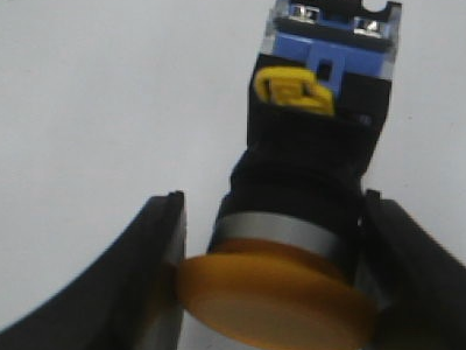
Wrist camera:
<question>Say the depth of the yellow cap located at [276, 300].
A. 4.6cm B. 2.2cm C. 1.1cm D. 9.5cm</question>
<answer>D.</answer>
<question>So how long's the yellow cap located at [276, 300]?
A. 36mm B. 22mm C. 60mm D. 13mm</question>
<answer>A.</answer>
